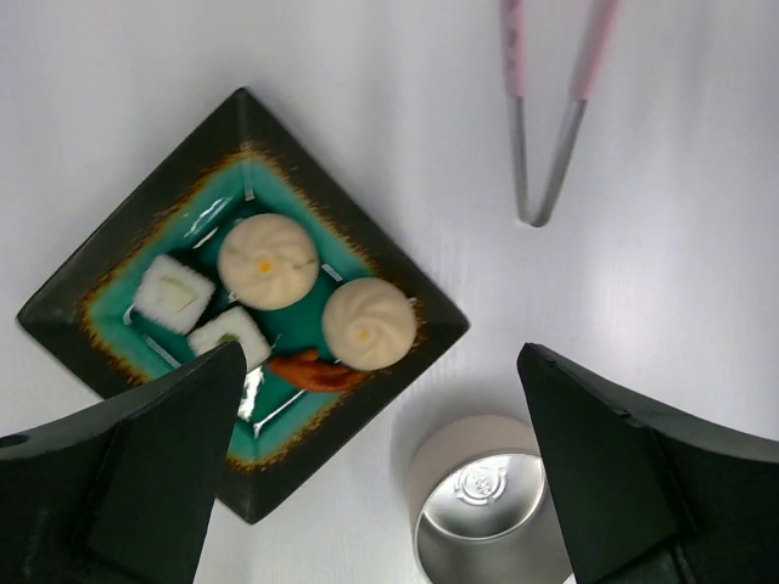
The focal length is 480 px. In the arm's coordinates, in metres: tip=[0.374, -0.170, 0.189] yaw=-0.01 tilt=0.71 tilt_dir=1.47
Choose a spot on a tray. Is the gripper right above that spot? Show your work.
Tray: at (239, 167)
Where the gripper would land: (369, 290)
Gap right in the image ≈ -0.081 m
Gap up in the image ≈ 0.074 m
Image right, in the arm's axes = (cos(yaw), sin(yaw)) = (cos(-0.01), sin(-0.01)) = (1.000, -0.010)
Image up, in the arm's axes = (-sin(yaw), cos(yaw)) = (0.010, 1.000)
Move = gap right × image right + gap up × image up = -0.081 × (1.000, -0.010) + 0.074 × (0.010, 1.000) = (-0.080, 0.075) m
New position = tip + move = (0.374, -0.170) + (-0.080, 0.075) = (0.294, -0.095) m
Length of the move = √((-0.080)² + 0.075²) = 0.110 m
Lined up (within 0.02 m)? 0.110 ≥ 0.02, so no
